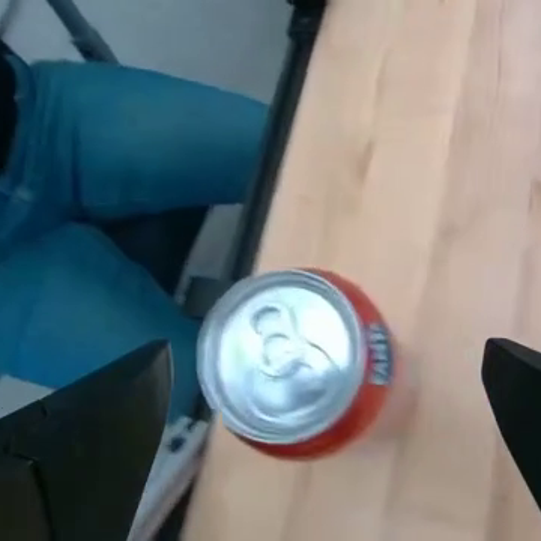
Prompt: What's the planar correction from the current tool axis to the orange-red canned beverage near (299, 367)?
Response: left: 0.7 cm, down: 2.2 cm

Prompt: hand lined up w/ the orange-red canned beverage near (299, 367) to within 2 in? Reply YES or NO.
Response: YES

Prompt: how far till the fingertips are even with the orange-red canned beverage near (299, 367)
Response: 3.0 cm

